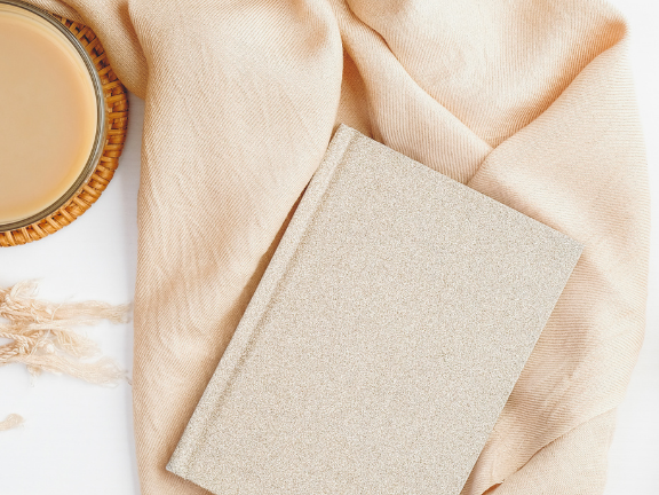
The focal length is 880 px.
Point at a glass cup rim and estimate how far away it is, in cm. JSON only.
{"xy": [84, 171], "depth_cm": 36.8}
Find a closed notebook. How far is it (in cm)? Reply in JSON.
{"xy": [374, 359], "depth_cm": 40.7}
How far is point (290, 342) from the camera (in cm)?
40.9
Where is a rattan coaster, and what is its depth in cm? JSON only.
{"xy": [98, 171], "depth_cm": 40.7}
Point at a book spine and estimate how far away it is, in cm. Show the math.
Location: (257, 304)
Edges: (174, 473), (349, 128)
Size in pixels = √((349 - 174)² + (473 - 128)²) = 387 px
True size ≈ 18.1 cm
Distance from the camera = focal length · true size / size in pixels = 880 · 18.1 / 387 = 41.2 cm
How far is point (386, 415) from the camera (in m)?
0.407
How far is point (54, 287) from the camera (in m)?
0.433
